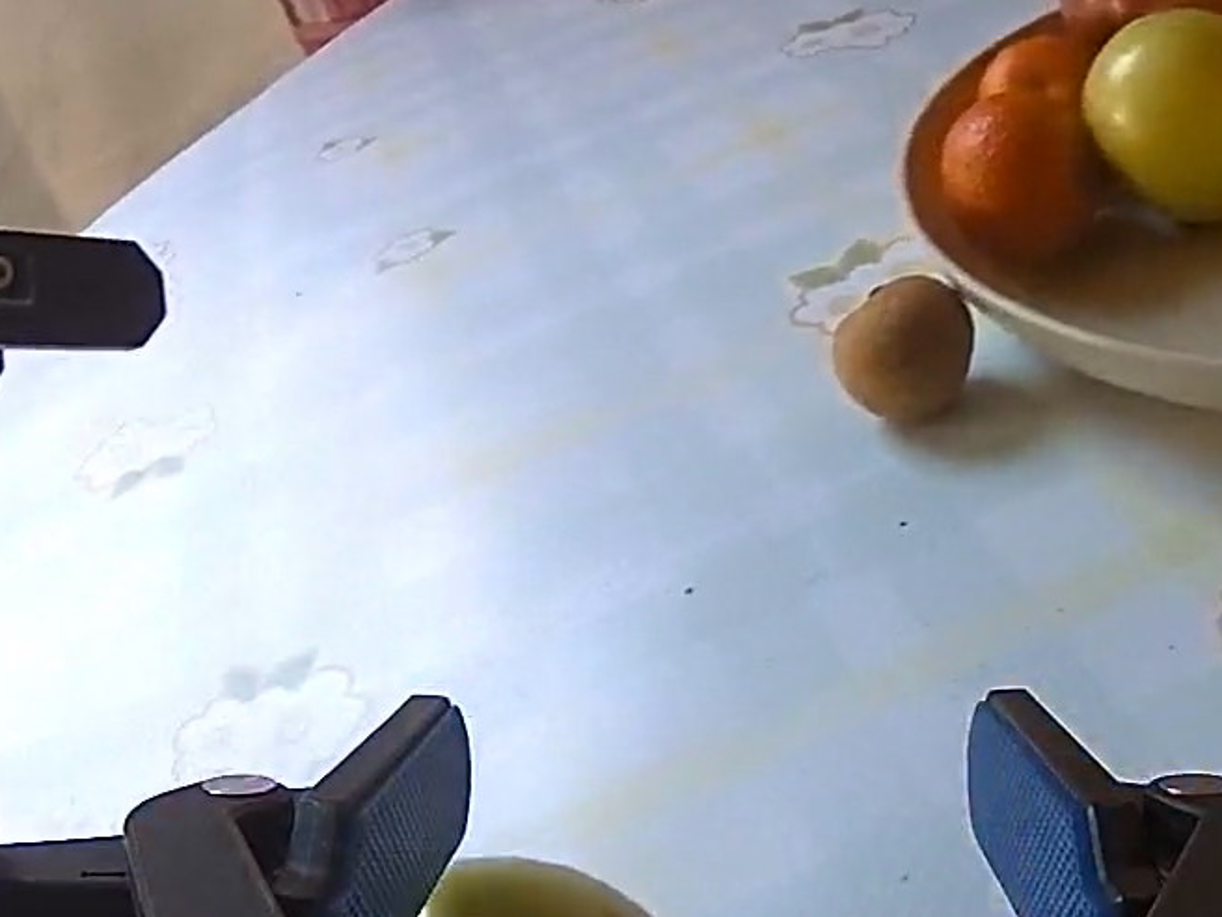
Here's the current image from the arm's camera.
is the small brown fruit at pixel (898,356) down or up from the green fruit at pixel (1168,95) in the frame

Down.

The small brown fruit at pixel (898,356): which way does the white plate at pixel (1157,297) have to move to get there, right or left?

Left.

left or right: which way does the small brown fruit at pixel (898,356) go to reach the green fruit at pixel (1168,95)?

Right.

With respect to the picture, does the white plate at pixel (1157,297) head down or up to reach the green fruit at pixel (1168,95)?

Up.

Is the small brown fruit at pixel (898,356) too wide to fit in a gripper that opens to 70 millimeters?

No.

